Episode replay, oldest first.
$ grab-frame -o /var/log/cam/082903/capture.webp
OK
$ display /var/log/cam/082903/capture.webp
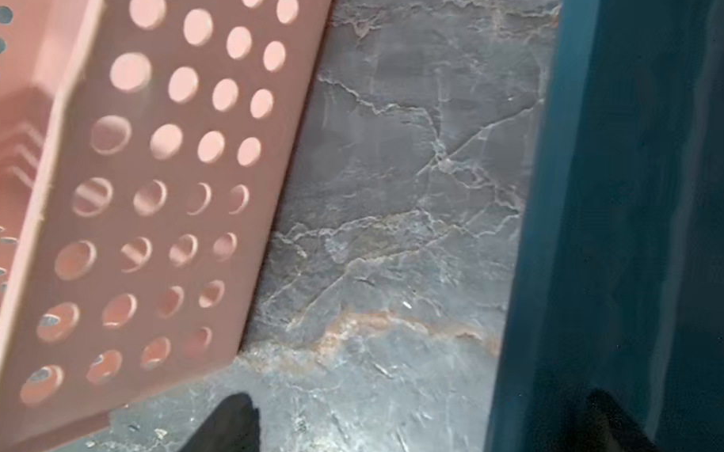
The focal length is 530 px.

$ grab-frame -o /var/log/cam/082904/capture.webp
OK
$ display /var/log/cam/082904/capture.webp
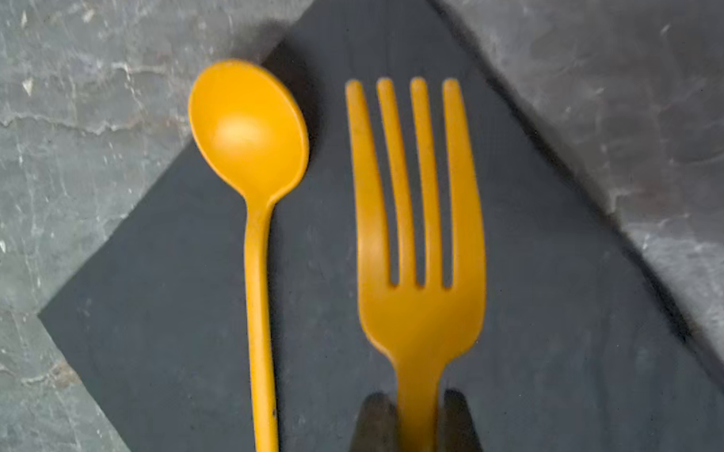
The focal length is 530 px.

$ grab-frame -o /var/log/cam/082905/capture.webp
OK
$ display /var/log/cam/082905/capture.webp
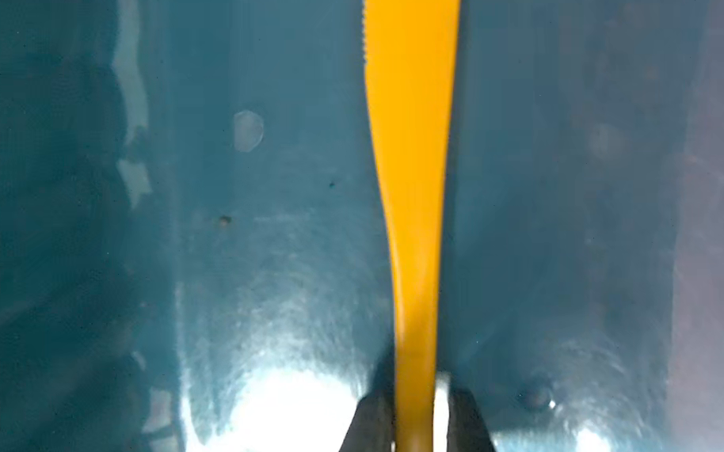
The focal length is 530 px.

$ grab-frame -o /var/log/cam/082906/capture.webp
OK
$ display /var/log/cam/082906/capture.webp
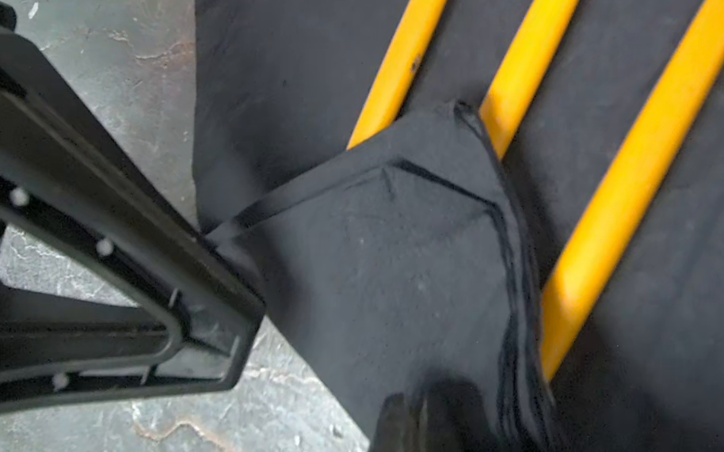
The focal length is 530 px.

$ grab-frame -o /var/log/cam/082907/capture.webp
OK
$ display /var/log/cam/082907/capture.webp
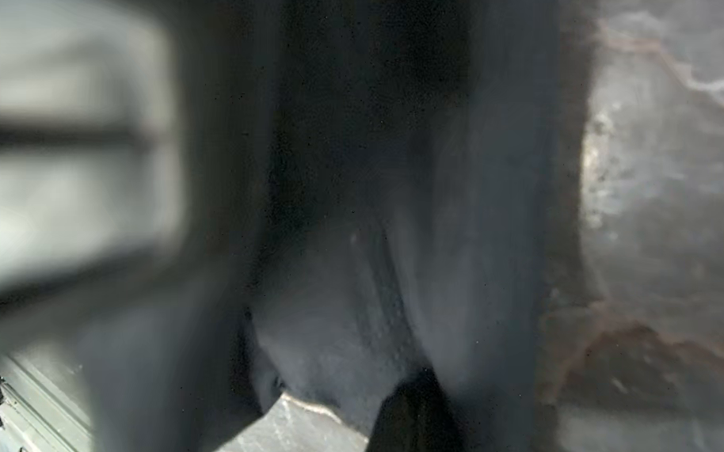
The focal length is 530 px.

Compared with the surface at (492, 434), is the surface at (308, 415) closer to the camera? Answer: No.
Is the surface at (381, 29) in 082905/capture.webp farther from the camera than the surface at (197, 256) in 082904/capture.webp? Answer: No.
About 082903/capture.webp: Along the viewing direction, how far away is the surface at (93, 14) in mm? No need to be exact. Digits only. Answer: 116
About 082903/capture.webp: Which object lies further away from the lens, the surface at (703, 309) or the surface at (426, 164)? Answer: surface at (426, 164)
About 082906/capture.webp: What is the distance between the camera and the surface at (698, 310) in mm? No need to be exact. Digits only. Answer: 84
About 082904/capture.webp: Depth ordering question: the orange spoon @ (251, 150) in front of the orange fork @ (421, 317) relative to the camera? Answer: No.
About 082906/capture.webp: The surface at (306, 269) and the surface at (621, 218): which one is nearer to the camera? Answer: surface at (621, 218)
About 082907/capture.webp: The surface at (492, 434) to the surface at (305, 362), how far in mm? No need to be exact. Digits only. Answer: 42
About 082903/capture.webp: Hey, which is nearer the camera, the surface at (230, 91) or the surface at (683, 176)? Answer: surface at (683, 176)
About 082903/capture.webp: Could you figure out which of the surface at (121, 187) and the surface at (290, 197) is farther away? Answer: surface at (290, 197)
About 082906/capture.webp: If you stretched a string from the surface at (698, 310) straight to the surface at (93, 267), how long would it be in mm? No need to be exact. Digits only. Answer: 102
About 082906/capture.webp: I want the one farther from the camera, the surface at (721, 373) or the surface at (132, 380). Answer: surface at (132, 380)
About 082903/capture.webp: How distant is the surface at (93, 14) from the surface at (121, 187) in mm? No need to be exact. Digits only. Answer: 41
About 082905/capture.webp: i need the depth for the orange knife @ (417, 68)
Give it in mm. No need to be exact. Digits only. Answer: 78
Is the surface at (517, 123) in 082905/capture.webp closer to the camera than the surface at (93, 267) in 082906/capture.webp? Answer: Yes.
